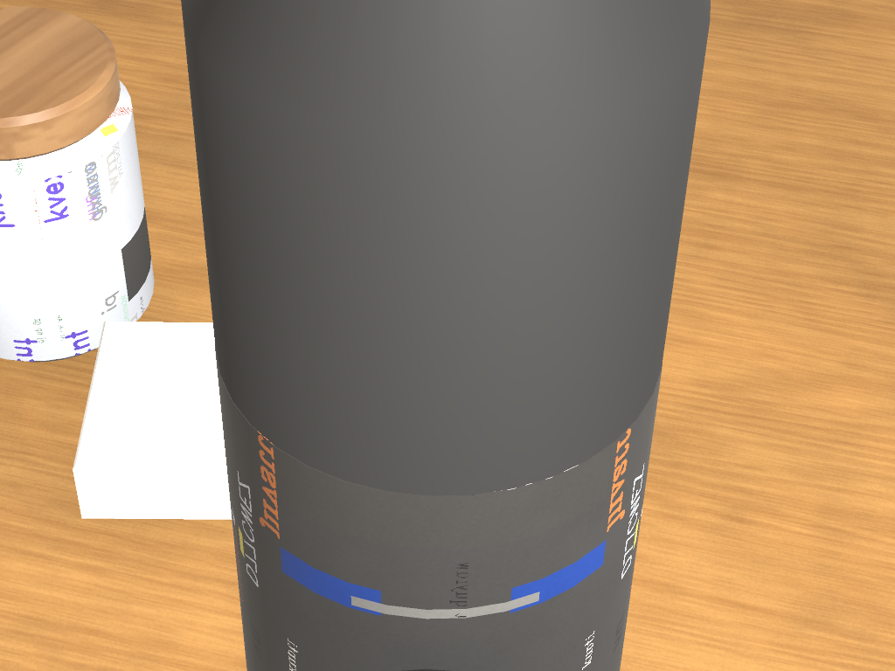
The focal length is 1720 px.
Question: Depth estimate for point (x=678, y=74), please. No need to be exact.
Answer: about 11 inches

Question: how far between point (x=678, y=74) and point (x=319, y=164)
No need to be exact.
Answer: about 2 inches

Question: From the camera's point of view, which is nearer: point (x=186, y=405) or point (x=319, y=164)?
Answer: point (x=319, y=164)

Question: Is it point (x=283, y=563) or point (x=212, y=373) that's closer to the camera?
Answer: point (x=283, y=563)

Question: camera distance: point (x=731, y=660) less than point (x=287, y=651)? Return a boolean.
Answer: false

